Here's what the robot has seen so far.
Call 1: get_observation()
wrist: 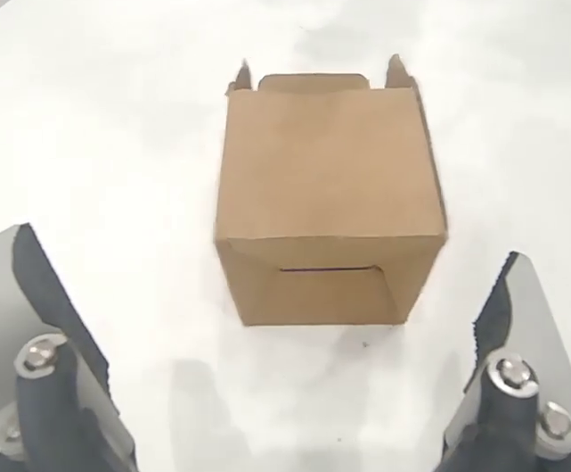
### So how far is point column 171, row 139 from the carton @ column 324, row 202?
Best guess: 0.17 m.

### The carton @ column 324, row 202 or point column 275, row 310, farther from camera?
It's point column 275, row 310.

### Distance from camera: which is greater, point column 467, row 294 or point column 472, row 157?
Point column 472, row 157 is farther.

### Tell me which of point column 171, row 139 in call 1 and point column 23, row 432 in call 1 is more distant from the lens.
Point column 171, row 139 in call 1 is more distant.

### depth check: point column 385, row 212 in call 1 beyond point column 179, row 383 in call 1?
nope

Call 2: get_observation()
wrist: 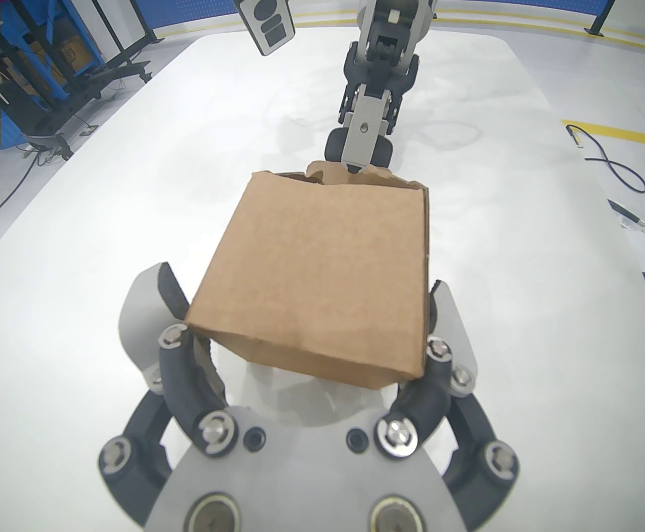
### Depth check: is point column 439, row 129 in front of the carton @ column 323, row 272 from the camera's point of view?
nope

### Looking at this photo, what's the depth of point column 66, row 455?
Its depth is about 0.13 m.

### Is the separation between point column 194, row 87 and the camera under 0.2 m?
nope

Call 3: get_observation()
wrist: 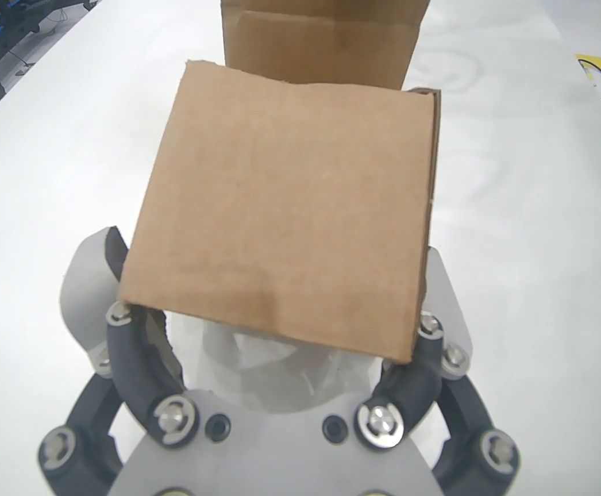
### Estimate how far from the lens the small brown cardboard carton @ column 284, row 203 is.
I'd estimate 0.08 m.

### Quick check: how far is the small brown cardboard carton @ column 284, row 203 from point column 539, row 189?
I get 0.20 m.

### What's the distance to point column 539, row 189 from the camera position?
Close to 0.18 m.

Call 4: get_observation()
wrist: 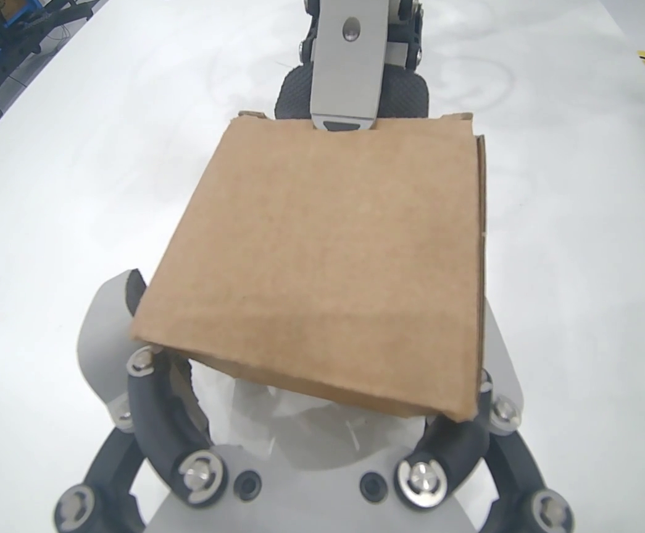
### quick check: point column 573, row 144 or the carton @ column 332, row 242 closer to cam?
It's the carton @ column 332, row 242.

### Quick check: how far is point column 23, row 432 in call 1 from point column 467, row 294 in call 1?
They're about 0.20 m apart.

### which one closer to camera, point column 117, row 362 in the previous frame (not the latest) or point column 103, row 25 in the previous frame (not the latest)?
Going with point column 117, row 362 in the previous frame (not the latest).

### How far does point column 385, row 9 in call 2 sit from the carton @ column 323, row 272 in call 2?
approx 0.19 m

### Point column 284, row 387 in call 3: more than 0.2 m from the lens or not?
nope

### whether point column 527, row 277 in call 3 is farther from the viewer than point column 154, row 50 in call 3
nope

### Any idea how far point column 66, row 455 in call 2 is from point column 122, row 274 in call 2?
Roughly 0.13 m in a straight line.

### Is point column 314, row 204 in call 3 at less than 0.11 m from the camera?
yep

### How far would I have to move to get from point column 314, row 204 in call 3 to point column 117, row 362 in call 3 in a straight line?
About 0.07 m apart.

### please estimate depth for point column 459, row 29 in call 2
Around 1.85 m.

